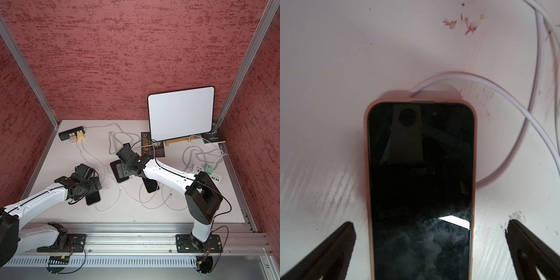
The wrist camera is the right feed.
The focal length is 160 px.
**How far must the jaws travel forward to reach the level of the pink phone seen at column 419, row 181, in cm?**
About 2.3 centimeters along the axis.

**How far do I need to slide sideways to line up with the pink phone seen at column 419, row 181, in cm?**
0.8 centimeters to the left, approximately.

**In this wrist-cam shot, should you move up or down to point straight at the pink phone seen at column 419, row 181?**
Up, in the camera frame.

